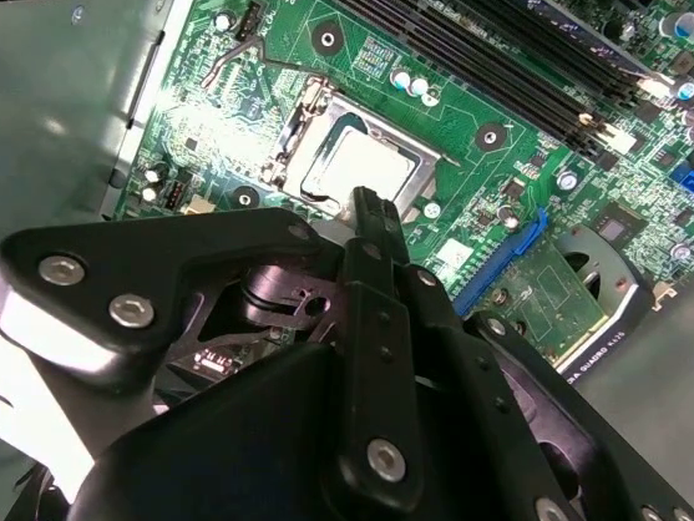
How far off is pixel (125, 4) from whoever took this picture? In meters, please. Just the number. 0.146
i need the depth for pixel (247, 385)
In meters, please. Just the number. 0.074
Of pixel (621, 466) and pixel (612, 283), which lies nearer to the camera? pixel (621, 466)
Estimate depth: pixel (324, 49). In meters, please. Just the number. 0.185
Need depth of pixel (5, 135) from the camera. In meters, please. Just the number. 0.115
